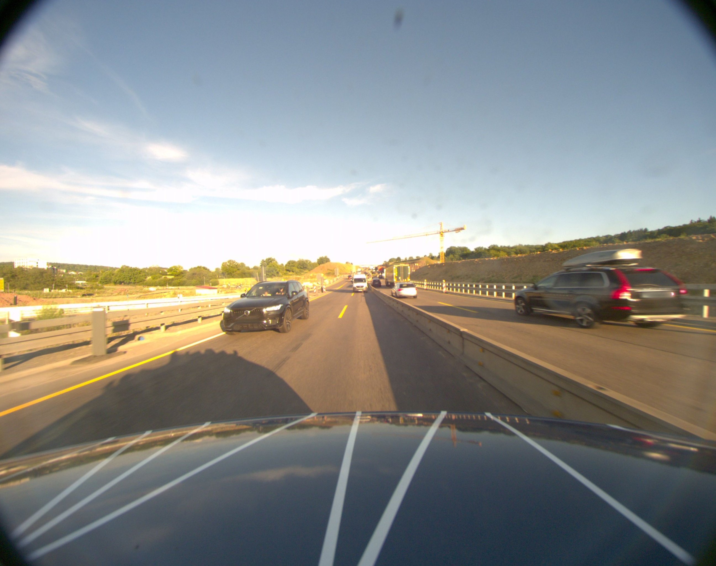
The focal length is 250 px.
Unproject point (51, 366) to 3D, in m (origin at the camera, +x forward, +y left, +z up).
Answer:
(5.68, 6.95, -1.81)

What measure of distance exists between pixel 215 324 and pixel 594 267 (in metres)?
28.0

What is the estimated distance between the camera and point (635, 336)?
5.73 metres

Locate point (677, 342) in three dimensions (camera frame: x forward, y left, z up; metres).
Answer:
(6.14, -7.77, -1.38)

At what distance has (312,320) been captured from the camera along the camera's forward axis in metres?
11.8

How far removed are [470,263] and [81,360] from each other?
52.2 metres

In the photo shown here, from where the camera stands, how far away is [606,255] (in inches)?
852

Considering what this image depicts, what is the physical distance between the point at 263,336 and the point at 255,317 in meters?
1.16

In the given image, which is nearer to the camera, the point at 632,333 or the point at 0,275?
the point at 632,333

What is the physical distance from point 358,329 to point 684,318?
25.3 ft

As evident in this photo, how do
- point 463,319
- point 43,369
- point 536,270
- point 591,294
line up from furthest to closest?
point 536,270 → point 463,319 → point 591,294 → point 43,369

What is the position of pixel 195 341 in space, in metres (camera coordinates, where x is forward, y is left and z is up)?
(7.99, 5.20, -1.77)

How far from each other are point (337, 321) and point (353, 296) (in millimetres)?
17402

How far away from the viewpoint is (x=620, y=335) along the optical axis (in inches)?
277

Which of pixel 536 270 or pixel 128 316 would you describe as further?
pixel 536 270

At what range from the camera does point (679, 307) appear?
5008 millimetres

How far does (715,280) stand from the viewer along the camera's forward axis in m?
5.00

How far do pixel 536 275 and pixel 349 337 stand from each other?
1073 inches

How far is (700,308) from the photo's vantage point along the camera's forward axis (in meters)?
4.95

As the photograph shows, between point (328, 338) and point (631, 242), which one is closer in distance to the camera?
point (328, 338)

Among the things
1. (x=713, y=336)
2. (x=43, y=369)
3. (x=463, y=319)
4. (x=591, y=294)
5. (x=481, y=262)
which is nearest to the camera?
(x=713, y=336)

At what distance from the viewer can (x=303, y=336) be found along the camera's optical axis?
8.17 metres

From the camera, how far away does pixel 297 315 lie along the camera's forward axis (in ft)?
30.7
